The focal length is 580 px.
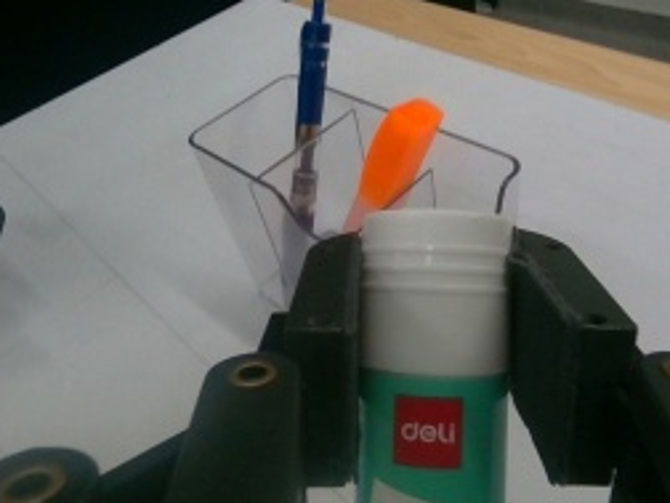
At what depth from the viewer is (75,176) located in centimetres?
42.8

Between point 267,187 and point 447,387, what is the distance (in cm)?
14.9

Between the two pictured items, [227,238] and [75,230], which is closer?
[227,238]

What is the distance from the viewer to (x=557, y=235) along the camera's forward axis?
30.2cm

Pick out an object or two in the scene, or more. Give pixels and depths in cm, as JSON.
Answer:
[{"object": "blue pen", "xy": [312, 99], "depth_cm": 23.5}, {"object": "orange marker", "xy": [397, 161], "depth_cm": 21.4}]

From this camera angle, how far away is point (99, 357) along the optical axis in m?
0.307

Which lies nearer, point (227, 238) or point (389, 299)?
point (389, 299)

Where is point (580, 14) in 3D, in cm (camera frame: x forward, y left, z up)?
(165.5, -73.2, 70.5)

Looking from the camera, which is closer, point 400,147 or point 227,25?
point 400,147

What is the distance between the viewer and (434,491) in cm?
7.3

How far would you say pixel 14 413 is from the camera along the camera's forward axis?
0.293 metres

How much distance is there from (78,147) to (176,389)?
0.830 ft

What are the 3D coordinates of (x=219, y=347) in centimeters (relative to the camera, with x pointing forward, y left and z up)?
(29.7, 5.7, -4.8)

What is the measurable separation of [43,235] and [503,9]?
179.0 cm

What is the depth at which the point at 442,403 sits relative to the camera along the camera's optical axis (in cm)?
7.4

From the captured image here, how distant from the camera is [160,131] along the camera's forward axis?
0.449 meters

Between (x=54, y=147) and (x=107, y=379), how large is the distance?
239mm

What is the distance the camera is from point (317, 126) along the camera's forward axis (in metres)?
0.246
